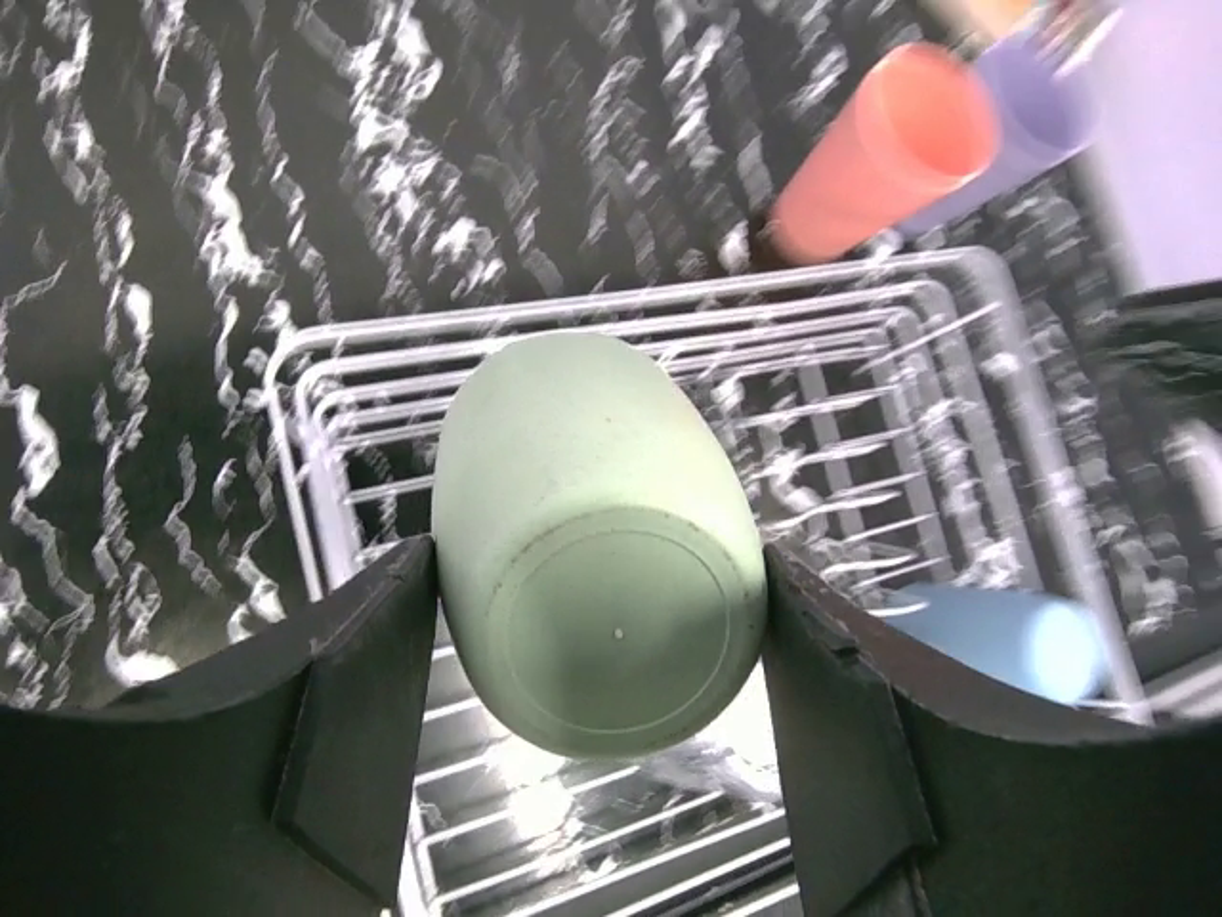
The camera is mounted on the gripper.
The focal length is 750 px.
- If the robot picked up the pale green cup at (592,545) and carried it over to the lavender cup at (1041,98), would it move up or down in the image?
= up
- If the lavender cup at (1041,98) were picked up and set down at the pale green cup at (592,545), which way would it have moved across the image: left or right?
= left
- hey, quick one: if someone slid the pale green cup at (592,545) over to the salmon-pink cup at (888,155), would it be getting closer to the camera or farther from it?
= farther
- What is the depth of the pale green cup at (592,545) relative to the lavender cup at (1041,98), as seen from the camera: farther or closer?
= closer
- State whether the pale green cup at (592,545) lies to the right or left of the salmon-pink cup at (888,155) as seen in the image.
= left
- Please say whether the pale green cup at (592,545) is narrow enough for gripper fingers that open to 10 centimetres. Write 1 for yes and 0 for no.
= 1
- Starting from the salmon-pink cup at (888,155), which way in the image do you go to reach the pale green cup at (592,545): up or down?
= down
